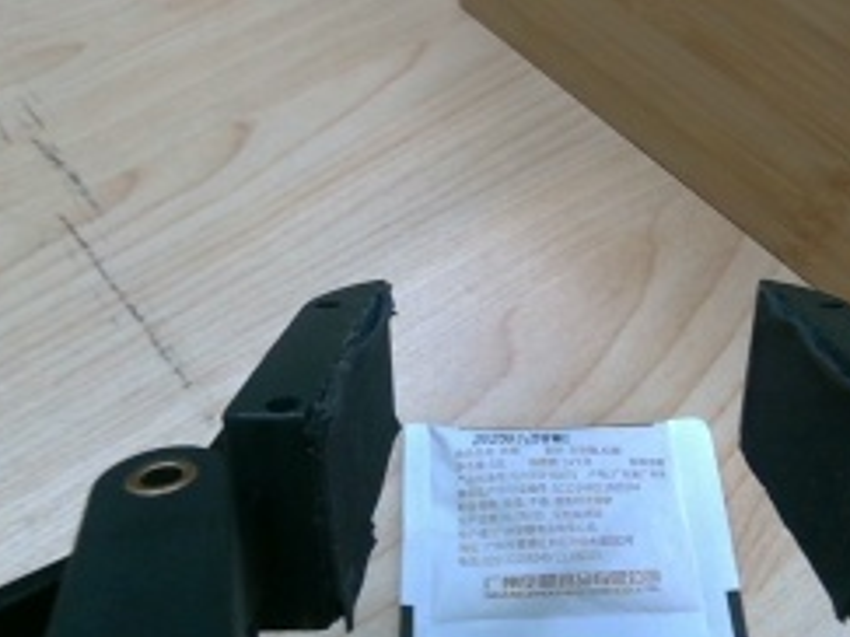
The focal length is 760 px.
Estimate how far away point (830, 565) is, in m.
0.085
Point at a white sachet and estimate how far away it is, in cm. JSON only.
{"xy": [568, 537], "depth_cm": 15.3}
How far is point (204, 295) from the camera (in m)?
0.180
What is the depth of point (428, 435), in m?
0.162
